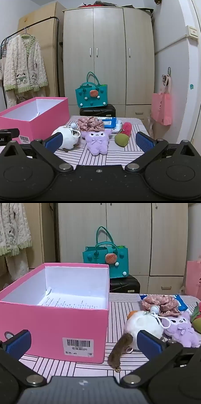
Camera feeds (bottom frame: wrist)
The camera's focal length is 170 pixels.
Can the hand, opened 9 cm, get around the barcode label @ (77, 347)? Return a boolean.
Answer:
true
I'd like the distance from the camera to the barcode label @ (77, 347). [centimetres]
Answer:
Somewhere near 26.3 cm.
